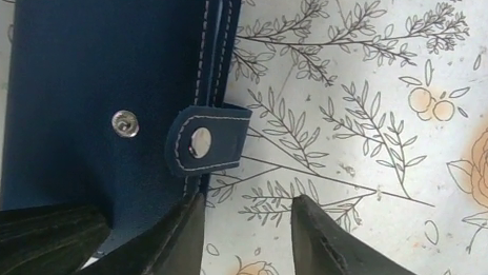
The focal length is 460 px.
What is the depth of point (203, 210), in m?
0.144
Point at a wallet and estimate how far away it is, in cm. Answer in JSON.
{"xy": [122, 129], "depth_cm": 14.8}
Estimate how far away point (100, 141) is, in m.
0.150
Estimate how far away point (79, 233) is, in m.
0.138
